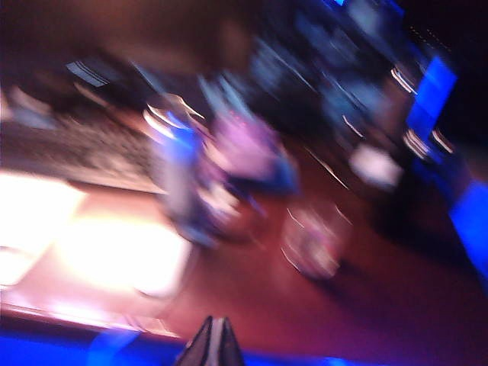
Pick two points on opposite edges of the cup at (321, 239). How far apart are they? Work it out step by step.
Physical size ≈ 11.2 cm
Edges: (284, 226), (345, 248)
Size in the image = √((345 − 284)² + (248 − 226)²) = 65 px
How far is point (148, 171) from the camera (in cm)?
68.6
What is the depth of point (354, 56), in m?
0.863
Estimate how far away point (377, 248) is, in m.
0.607
